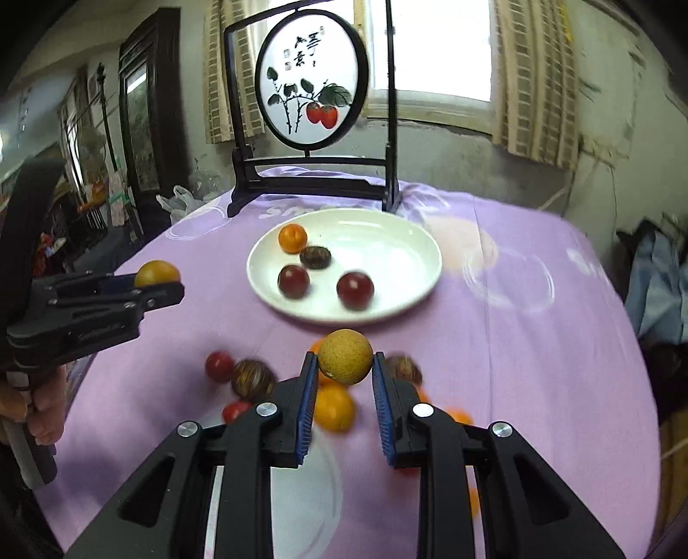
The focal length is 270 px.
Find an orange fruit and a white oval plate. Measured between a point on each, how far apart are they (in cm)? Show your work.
Orange fruit: at (292, 237), depth ≈ 37.2 cm
White oval plate: at (378, 243), depth ≈ 40.0 cm
Difference across the image ≈ 12.7 cm
Depth difference = 40.0 - 37.2 = 2.8 cm
Straight-line distance = sqrt(difference across the image^2 + depth difference^2) = sqrt(12.7^2 + 2.8^2) = 13.0 cm
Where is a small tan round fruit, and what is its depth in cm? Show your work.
Position in the image: (345, 354)
Edges: (334, 379), (358, 332)
Size in the image = sqrt((358 - 334)^2 + (379 - 332)^2) = 53 px
Actual size ≈ 2.3 cm
Distance = focal length * actual size / size in the image = 270 * 2.3 / 53 = 11.7 cm
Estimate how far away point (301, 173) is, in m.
0.640
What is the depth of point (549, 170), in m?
0.729
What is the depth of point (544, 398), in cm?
19.1
